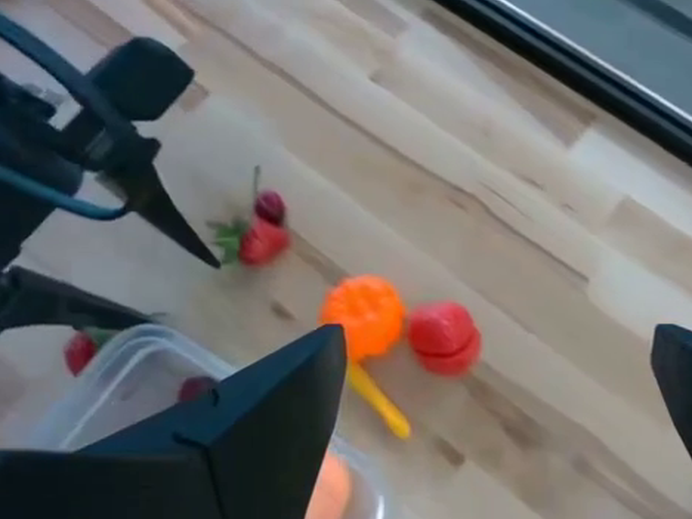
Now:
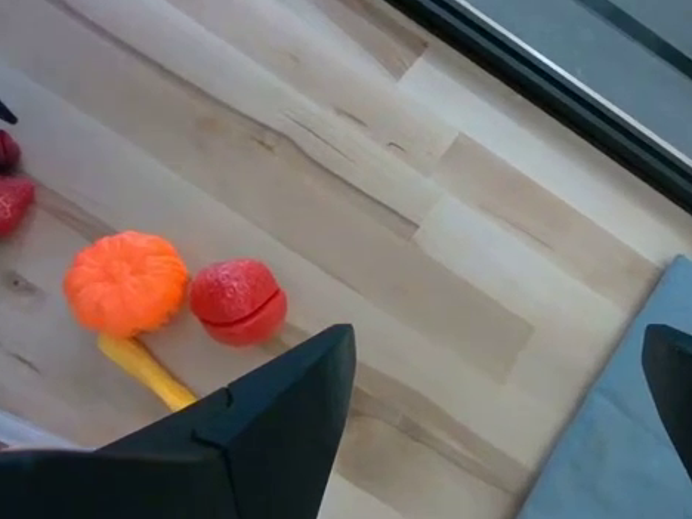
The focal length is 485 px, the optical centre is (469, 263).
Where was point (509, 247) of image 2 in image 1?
[672, 302]
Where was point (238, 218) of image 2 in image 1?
[438, 266]
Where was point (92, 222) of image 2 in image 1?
[329, 265]
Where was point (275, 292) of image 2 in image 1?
[473, 332]
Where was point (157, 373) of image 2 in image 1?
[377, 392]
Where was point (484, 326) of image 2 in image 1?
[649, 375]
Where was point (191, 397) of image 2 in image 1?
[401, 415]
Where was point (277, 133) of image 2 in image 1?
[469, 195]
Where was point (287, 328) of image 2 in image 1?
[479, 364]
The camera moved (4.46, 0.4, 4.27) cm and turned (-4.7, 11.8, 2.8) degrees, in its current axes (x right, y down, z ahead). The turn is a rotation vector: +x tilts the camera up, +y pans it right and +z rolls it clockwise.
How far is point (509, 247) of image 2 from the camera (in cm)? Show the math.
In image 1: (672, 302)
Lens distortion: small
Corrected for the turn = (672, 302) rotated by (4.7, -11.8, -2.8) degrees = (563, 254)
Parallax in x = 563 - 509 = 54 px
Pixels from centre = 563 - 469 = 94 px
Depth = (focal length · move right - pixels from centre · move ahead) / parallax = (485 · 4.46 - 94 · 4.27) / 54 = (2163.1 - 401.38) / 54 = 1761.72 / 54 = 32.6 cm
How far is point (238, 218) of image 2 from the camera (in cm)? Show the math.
In image 1: (438, 266)
Lens distortion: small
Corrected for the turn = (438, 266) rotated by (4.7, -11.8, -2.8) degrees = (334, 230)
Parallax in x = 334 - 238 = 96 px
Pixels from centre = 334 - 469 = -135 px
Depth = (focal length · move right - pixels from centre · move ahead) / parallax = (485 · 4.46 - (-135) · 4.27) / 96 = (2163.1 - (-576.45)) / 96 = 2739.55 / 96 = 28.5 cm
